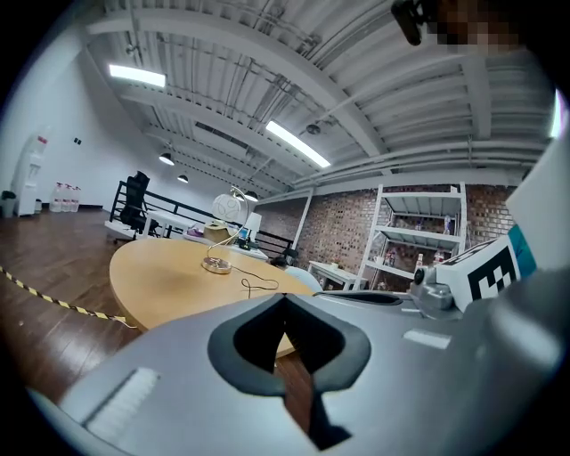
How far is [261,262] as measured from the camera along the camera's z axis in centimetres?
108.7

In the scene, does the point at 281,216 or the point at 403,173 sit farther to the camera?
the point at 281,216

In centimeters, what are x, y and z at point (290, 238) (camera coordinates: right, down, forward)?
(16.5, 32.7, 380.3)

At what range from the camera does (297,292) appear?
2.147ft

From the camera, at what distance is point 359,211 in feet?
7.607

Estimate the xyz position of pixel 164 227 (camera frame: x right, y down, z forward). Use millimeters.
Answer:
(-1995, 12, 1783)

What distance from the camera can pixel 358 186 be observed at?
2.472m

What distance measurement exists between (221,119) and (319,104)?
1965mm

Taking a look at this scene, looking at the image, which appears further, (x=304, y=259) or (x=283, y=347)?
(x=304, y=259)

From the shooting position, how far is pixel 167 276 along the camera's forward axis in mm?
358

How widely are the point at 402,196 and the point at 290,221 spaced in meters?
3.072

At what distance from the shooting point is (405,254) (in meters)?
1.462

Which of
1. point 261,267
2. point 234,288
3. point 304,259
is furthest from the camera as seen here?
point 304,259

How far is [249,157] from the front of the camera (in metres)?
3.238

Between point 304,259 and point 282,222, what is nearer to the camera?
point 304,259

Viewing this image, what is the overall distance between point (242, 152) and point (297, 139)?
182.6 centimetres

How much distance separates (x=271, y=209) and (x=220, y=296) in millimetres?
5152

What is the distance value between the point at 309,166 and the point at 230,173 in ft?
10.749

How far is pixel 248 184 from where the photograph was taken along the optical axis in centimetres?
508.8

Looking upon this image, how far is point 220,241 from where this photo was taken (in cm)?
110.0

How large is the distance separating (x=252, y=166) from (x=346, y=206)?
10.768ft

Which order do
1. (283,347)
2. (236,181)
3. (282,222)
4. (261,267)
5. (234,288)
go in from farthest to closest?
(236,181), (282,222), (261,267), (234,288), (283,347)

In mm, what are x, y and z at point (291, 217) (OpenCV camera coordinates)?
(205, -279, 4106)
